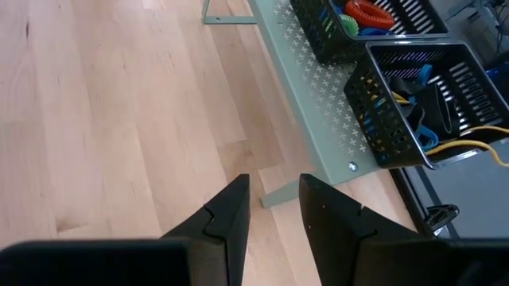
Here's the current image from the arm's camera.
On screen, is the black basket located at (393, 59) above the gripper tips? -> Yes.
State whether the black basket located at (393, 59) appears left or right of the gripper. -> Right, judging by the image.
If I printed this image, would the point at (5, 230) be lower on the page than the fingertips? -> Yes.
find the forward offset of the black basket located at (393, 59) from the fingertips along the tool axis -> About 164 mm along the axis.
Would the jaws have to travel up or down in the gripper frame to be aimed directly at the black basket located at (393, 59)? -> Shift up.
